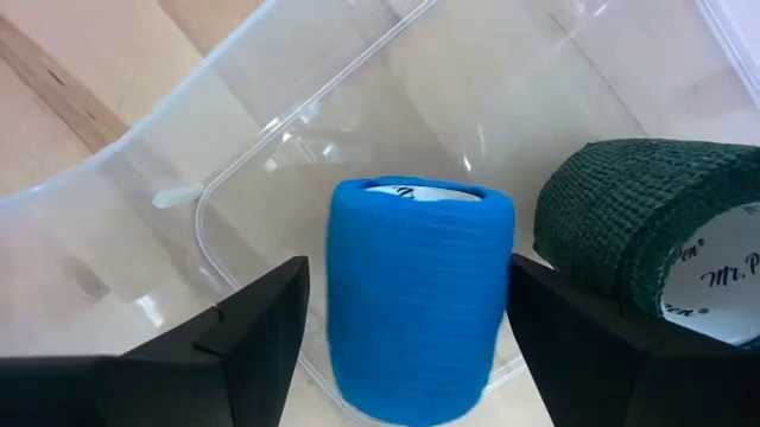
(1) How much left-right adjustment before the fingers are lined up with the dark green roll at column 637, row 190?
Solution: From here, 1.7 inches to the right.
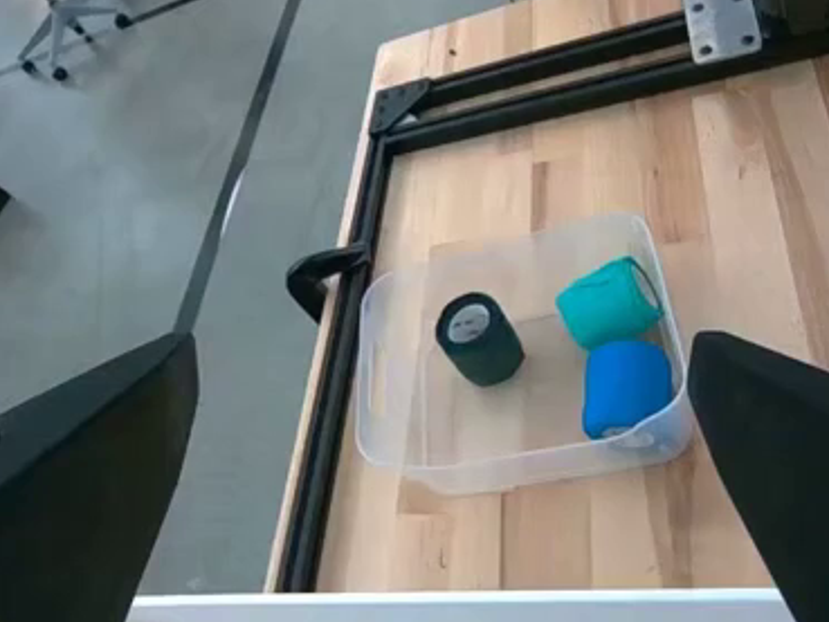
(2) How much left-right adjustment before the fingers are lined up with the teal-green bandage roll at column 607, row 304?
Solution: From here, 5.1 inches to the right.
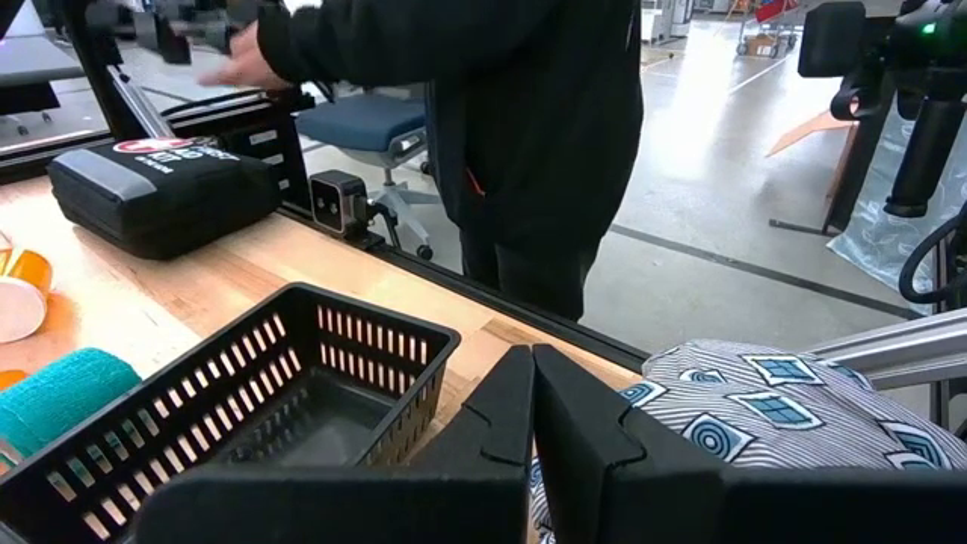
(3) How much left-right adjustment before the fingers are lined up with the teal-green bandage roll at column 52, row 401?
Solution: From here, 8.2 inches to the left.
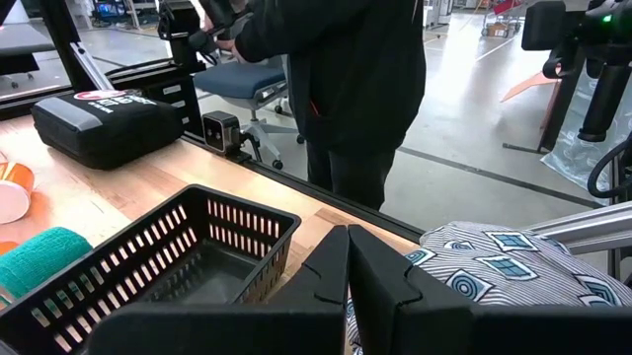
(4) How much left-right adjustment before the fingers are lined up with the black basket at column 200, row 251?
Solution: From here, 4.5 inches to the left.
